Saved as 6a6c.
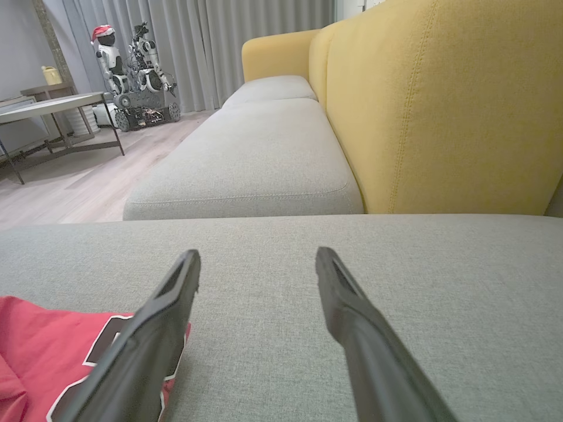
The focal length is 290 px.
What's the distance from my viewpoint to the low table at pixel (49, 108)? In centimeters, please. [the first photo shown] 176.5
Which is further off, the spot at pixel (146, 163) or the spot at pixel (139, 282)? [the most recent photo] spot at pixel (146, 163)
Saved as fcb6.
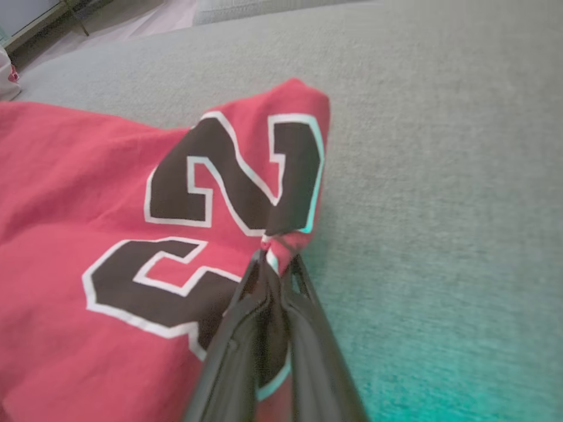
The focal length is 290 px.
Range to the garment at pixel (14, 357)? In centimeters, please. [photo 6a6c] 20.4
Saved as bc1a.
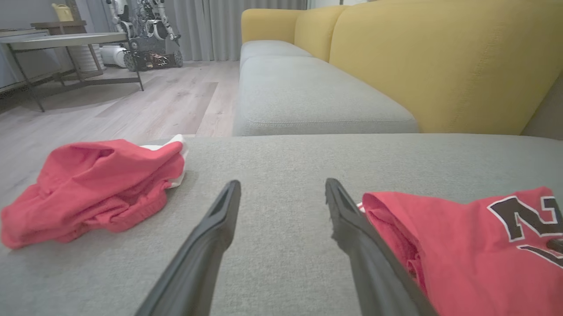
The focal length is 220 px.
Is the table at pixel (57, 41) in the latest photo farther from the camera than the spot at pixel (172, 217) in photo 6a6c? yes
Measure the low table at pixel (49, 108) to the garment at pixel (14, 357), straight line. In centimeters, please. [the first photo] 217.4
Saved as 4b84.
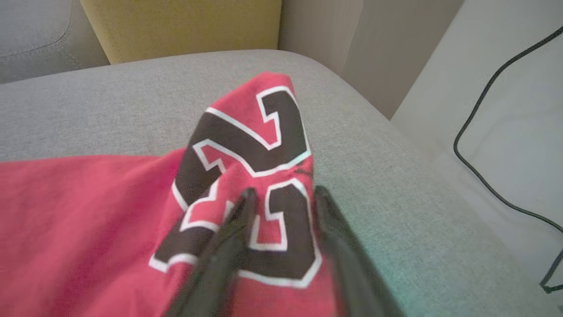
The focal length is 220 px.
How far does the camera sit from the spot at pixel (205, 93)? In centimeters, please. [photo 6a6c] 367.0
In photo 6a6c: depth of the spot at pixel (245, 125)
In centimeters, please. 105.5
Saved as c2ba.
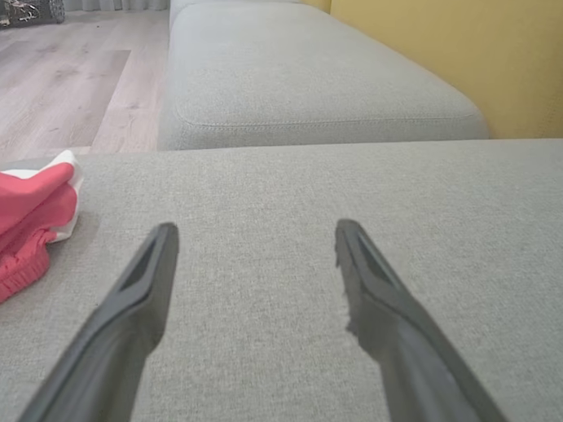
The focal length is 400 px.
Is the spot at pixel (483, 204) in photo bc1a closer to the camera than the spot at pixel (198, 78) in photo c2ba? yes
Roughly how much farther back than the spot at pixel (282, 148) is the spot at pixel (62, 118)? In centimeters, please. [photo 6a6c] 189.0
